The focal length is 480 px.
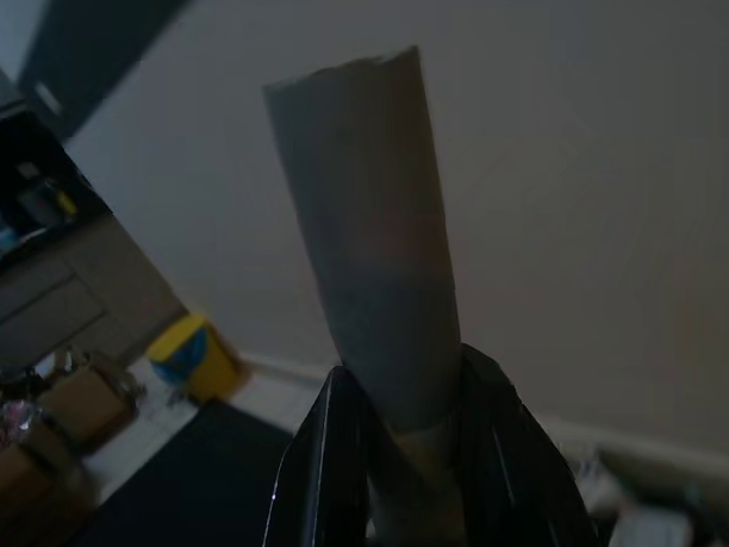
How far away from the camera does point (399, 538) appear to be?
9.7 cm

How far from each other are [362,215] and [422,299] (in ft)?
0.05

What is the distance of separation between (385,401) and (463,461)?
0.02 m

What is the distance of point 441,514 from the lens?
0.09m

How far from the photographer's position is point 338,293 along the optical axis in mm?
78

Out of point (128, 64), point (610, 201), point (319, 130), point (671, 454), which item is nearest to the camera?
point (319, 130)

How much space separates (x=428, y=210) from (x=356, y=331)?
0.91 inches

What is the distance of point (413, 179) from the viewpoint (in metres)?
0.07

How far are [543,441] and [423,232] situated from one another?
0.122 ft

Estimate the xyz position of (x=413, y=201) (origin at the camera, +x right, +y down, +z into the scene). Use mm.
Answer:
(7, -10, 70)

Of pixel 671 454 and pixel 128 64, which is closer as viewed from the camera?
pixel 671 454

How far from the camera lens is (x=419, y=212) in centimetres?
7.1

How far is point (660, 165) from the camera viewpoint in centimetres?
44.9

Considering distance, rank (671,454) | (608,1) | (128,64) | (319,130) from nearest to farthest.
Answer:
(319,130)
(608,1)
(671,454)
(128,64)

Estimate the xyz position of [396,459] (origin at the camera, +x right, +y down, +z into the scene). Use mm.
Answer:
(6, 34, 88)

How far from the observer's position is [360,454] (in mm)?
72

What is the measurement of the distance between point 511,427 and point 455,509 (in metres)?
0.03

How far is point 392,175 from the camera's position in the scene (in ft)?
0.22

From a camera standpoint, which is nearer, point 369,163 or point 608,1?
point 369,163

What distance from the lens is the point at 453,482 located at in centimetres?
9.2

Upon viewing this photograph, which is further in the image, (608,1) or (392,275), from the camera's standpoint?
(608,1)

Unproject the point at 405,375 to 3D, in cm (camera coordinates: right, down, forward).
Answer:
(0.7, 1.7, 8.0)

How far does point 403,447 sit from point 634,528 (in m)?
0.78
